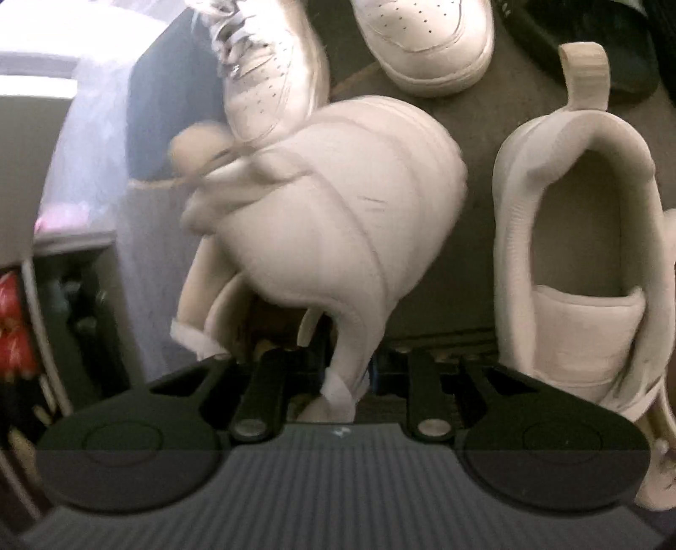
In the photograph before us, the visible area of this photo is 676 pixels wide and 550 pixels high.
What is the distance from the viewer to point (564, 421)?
0.051 meters

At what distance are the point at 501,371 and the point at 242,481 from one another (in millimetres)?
74

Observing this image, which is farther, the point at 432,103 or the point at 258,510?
the point at 432,103

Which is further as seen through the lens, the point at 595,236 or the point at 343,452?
the point at 595,236

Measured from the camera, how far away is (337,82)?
0.858 ft

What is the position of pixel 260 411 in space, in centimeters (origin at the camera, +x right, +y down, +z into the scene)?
(-1.9, 3.2, 6.5)

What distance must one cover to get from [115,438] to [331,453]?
45mm

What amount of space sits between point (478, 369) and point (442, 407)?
0.024m

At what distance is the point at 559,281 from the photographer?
0.631 feet

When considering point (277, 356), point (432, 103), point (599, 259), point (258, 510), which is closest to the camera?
point (258, 510)

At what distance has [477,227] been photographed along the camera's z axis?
22.2 cm

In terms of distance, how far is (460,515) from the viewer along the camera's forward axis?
3.4cm

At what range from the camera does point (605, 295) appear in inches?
6.86

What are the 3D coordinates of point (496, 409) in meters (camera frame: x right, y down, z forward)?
(0.034, 0.031, 0.060)

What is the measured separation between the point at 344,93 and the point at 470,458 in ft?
0.954

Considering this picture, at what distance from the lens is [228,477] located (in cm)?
4.3

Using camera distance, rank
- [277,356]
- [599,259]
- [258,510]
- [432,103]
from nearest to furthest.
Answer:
1. [258,510]
2. [277,356]
3. [599,259]
4. [432,103]

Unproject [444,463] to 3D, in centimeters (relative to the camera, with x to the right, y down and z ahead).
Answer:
(1.8, 3.4, 4.6)

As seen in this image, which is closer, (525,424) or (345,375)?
(525,424)

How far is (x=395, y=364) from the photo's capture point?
98mm

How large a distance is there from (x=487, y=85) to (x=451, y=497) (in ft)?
0.868

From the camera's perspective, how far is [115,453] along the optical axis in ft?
0.134
